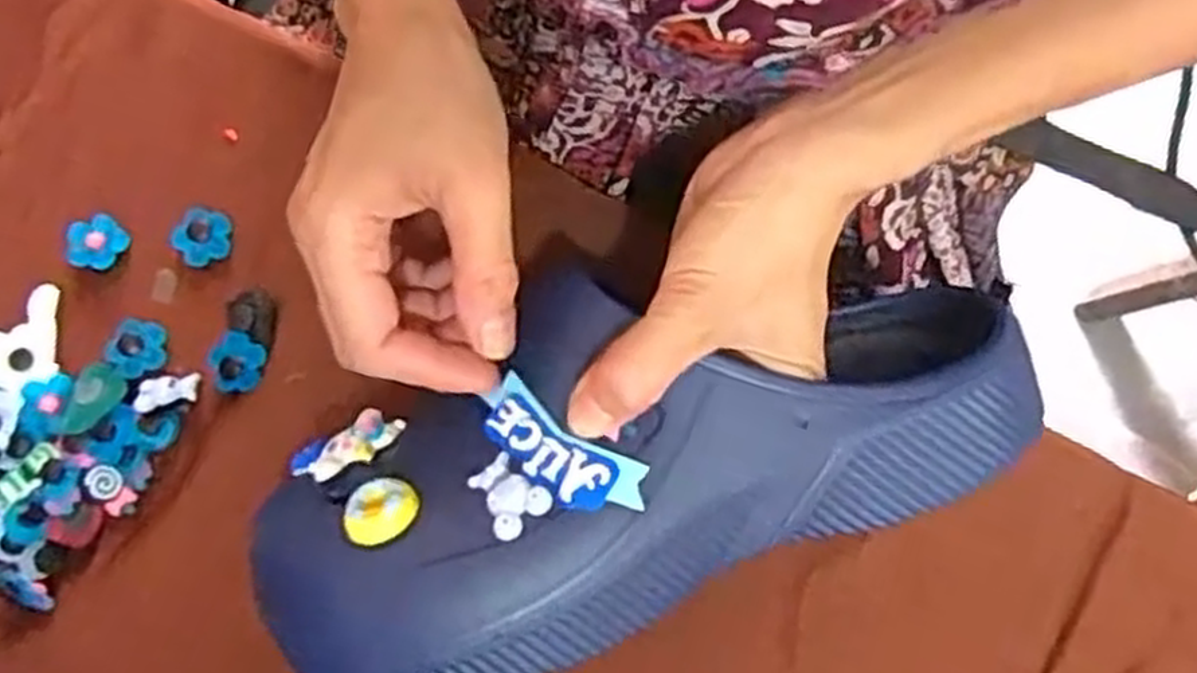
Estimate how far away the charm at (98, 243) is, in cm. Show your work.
Opposite edges: (64, 243), (130, 243)
Real size ≈ 2.9 cm
Size in the image = 130 - 64 = 66 px
Focal length ≈ 1020 px
Depth = focal length · real size / size in the image = 1020 · 2.9 / 66 = 44.8 cm
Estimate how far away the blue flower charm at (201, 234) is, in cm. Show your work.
Opposite edges: (169, 238), (232, 238)
Real size ≈ 2.8 cm
Size in the image = 232 - 169 = 63 px
Depth = focal length · real size / size in the image = 1020 · 2.8 / 63 = 45.3 cm
